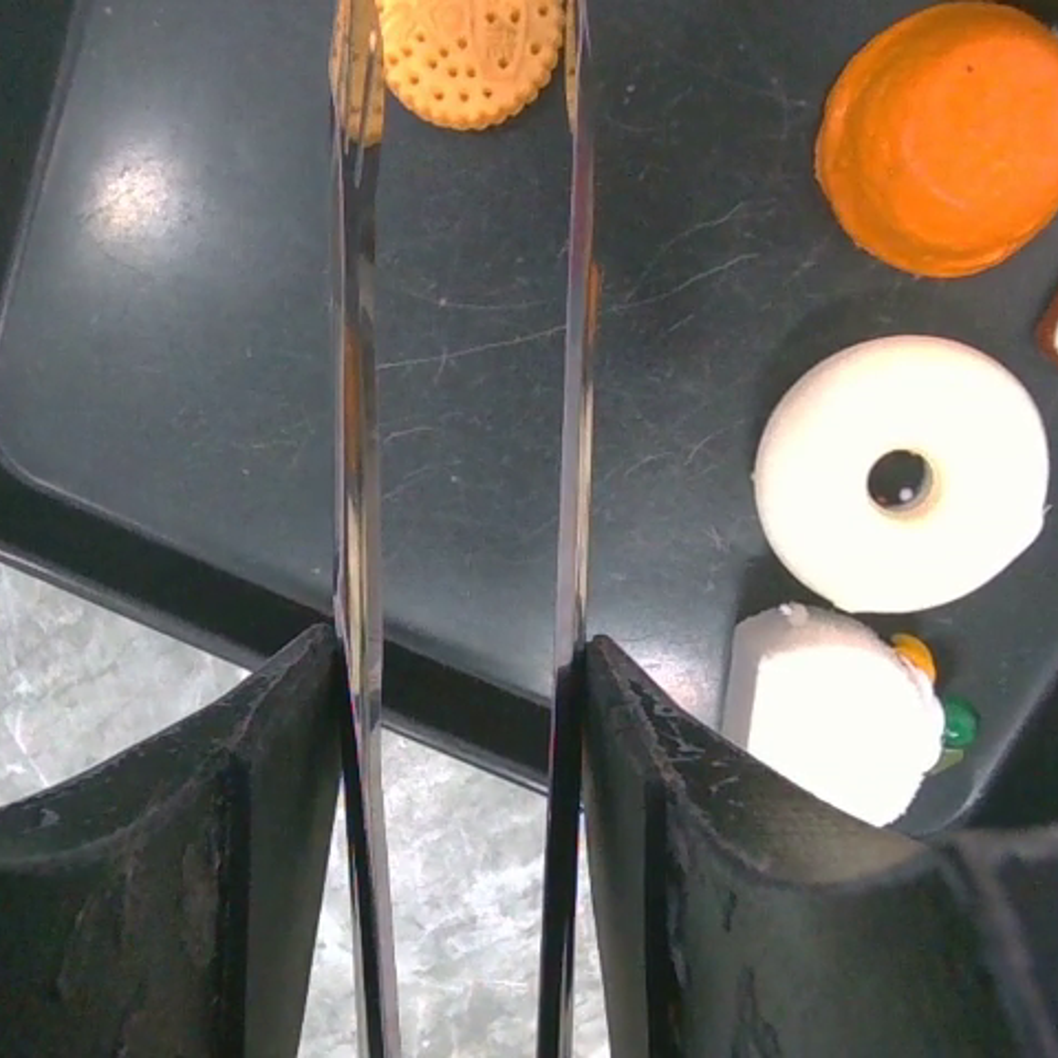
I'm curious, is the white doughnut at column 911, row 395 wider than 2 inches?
yes
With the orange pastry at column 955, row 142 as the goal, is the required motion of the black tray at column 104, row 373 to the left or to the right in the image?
right
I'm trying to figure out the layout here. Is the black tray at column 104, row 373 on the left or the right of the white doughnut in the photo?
left
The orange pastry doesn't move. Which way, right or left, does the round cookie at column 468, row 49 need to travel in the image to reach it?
right
